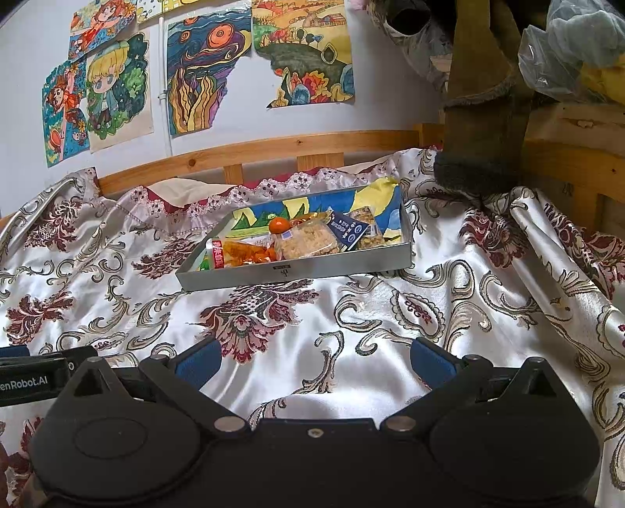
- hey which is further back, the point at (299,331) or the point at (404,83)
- The point at (404,83)
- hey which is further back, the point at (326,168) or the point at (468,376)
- The point at (326,168)
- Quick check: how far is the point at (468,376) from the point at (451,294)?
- Roughly 24.0 cm
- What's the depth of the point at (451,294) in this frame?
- Roughly 28.6 cm
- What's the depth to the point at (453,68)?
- Roughly 30.7 cm
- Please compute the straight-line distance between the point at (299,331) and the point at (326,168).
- Roughly 44.6 cm
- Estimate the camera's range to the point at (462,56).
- Roughly 28.8 cm
